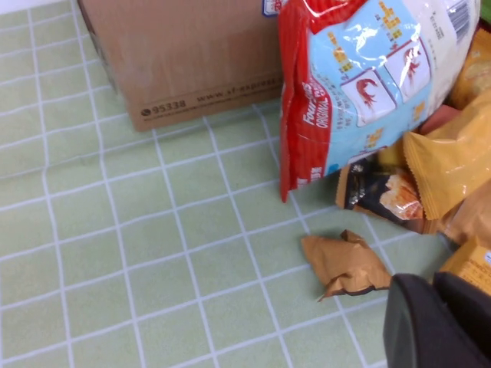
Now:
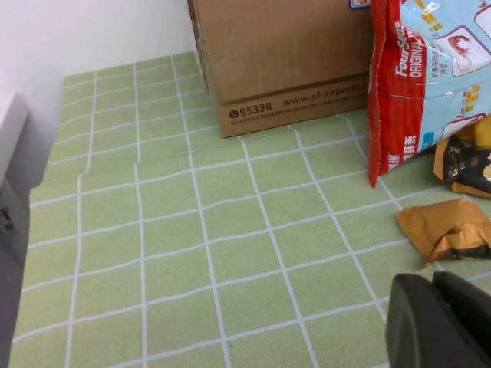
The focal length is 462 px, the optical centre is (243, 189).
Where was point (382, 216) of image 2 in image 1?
[289, 237]
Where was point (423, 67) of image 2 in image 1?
[328, 121]
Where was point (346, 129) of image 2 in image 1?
[261, 128]
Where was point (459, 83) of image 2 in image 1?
[363, 131]
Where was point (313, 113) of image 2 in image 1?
[229, 105]
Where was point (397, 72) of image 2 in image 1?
[305, 119]
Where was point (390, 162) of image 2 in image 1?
[299, 183]
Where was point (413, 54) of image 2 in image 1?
[319, 109]
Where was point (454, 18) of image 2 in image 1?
[364, 58]
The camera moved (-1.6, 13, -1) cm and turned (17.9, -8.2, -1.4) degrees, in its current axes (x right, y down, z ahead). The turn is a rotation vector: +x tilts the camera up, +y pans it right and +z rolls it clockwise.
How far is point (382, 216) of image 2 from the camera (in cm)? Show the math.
In image 1: (289, 237)
Lens distortion: small
Without the rotation = (289, 237) rotated by (-17.9, 8.2, 1.4) degrees = (362, 399)
Disparity in y = 399 − 216 = 183 px
Pixels from centre = 399 − 189 = 210 px
Depth = (focal length × move down − pixels from centre × move ahead) ÷ disparity = (462 × 13 − 210 × (-1)) ÷ 183 = (6006 − (-210)) ÷ 183 = 6216 ÷ 183 = 34.0 cm
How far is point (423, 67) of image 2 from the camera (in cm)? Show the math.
In image 1: (328, 121)
Lens distortion: small
Without the rotation = (328, 121) rotated by (-17.9, 8.2, 1.4) degrees = (400, 270)
Disparity in y = 270 − 67 = 203 px
Pixels from centre = 270 − 189 = 81 px
Depth = (focal length × move down − pixels from centre × move ahead) ÷ disparity = (462 × 13 − 81 × (-1)) ÷ 203 = (6006 − (-81)) ÷ 203 = 6087 ÷ 203 = 30.0 cm
